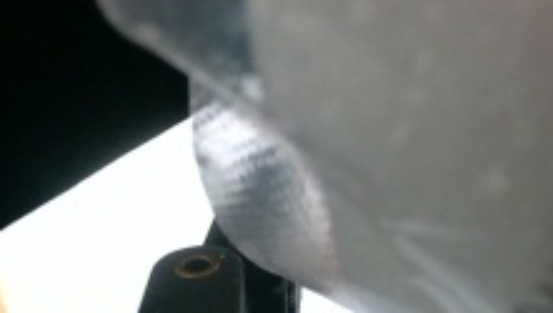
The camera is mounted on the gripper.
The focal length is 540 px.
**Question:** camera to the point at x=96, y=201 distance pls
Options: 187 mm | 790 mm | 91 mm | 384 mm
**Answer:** 384 mm

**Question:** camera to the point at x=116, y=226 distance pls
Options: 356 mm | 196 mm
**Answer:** 356 mm

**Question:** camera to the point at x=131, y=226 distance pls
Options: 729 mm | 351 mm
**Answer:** 351 mm

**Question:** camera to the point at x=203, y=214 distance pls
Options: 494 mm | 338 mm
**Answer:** 338 mm

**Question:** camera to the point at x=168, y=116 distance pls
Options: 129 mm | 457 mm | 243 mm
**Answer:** 457 mm

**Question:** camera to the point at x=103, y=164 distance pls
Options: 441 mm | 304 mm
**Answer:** 441 mm

